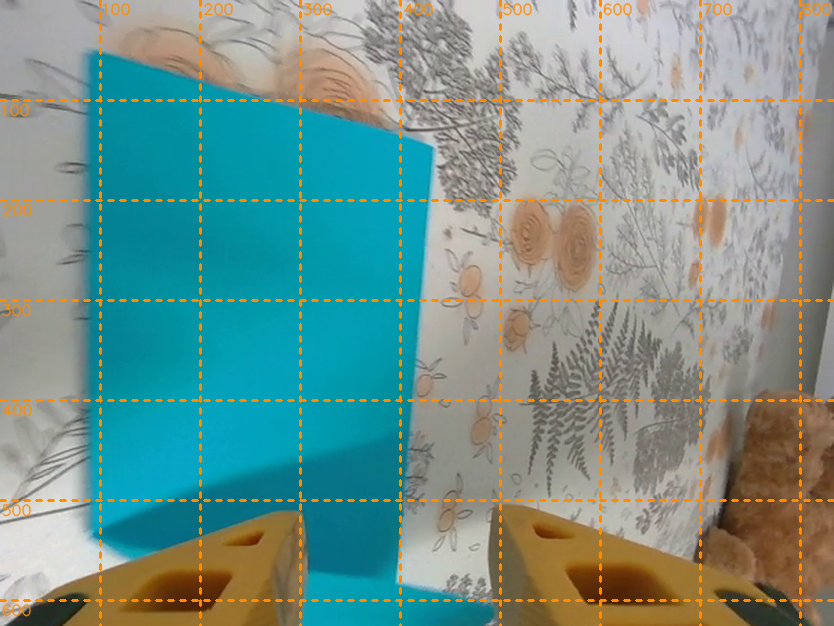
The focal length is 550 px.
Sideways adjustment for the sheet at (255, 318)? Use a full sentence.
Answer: Seen from the wrist camera, the sheet at (255, 318) is offset from the fingertips by 3.6 cm to the left.
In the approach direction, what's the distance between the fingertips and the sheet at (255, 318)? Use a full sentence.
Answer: Looking down the gripper's axis, the fingertips are behind the sheet at (255, 318) by 5.7 cm.
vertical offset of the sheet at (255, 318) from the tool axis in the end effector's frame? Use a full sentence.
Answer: In the end effector frame, the vertical misalignment between the approach axis and the sheet at (255, 318) is 1.5 cm up.
